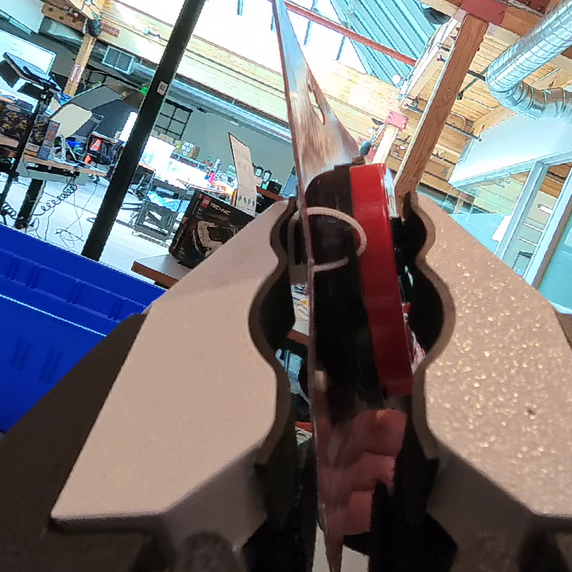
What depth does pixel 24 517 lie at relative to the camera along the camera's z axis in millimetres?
68

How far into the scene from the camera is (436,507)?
7.2 centimetres

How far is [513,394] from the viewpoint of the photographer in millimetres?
75

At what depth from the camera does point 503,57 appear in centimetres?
394.0

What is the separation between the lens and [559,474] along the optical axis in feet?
0.211

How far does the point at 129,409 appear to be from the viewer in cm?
8.0

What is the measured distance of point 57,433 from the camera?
78 mm

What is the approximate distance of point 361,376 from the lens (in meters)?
0.133

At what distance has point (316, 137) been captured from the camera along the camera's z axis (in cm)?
12.9
